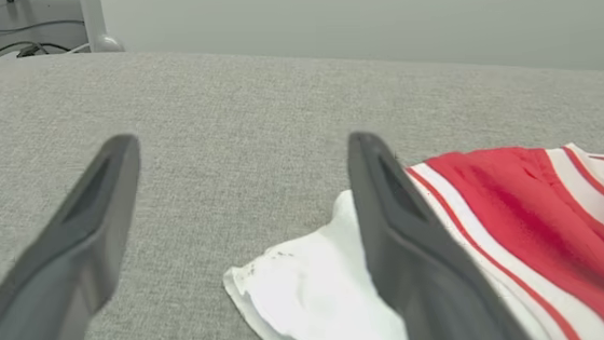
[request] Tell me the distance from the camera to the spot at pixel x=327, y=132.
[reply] Along the camera's viewing axis, the spot at pixel x=327, y=132 is 12.2 inches out.
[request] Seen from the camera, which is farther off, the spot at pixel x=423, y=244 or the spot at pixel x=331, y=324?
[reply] For the spot at pixel x=423, y=244 versus the spot at pixel x=331, y=324, the deeper object is the spot at pixel x=331, y=324.
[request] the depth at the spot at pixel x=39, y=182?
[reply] Seen from the camera, the spot at pixel x=39, y=182 lies at a depth of 10.6 inches.
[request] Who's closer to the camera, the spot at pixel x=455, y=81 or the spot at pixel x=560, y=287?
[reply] Depth-wise, of the spot at pixel x=455, y=81 and the spot at pixel x=560, y=287, the nearer is the spot at pixel x=560, y=287.
